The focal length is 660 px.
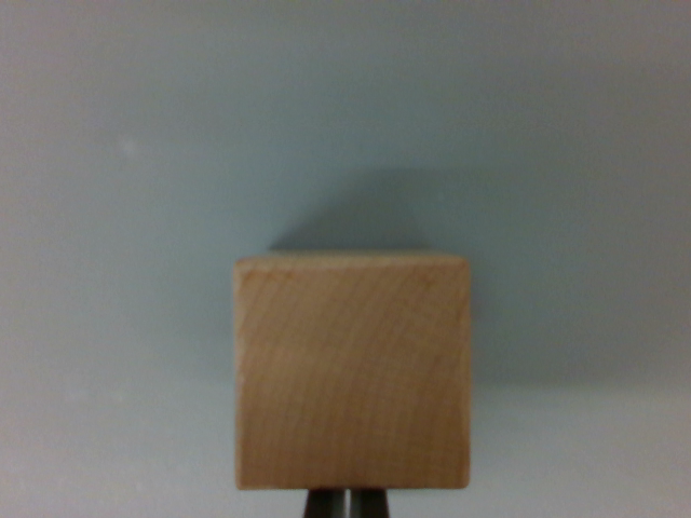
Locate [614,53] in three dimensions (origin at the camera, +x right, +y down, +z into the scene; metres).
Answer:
(0.064, -0.052, 0.162)

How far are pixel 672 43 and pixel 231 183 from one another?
0.369 ft

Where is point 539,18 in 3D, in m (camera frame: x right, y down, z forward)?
(0.046, -0.060, 0.161)

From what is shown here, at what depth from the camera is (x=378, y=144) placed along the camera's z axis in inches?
6.37

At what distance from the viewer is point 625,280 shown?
165 millimetres

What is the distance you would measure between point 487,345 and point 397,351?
5.5 cm

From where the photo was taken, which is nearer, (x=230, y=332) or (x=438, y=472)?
(x=438, y=472)

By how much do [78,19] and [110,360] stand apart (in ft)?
0.270

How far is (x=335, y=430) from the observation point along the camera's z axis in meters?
0.119

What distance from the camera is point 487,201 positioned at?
6.43 inches

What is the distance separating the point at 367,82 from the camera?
16.1 centimetres

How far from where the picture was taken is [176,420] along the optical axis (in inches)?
6.51

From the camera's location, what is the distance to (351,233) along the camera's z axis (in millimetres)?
163

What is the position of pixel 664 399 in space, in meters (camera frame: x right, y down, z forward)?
(0.079, 0.034, 0.168)

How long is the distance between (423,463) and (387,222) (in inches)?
2.52

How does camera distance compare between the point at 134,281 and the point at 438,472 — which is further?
the point at 134,281

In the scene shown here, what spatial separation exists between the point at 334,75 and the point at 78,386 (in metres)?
0.099

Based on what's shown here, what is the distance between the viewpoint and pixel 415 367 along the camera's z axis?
11.8cm

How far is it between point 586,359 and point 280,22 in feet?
0.368

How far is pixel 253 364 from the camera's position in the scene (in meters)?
0.118
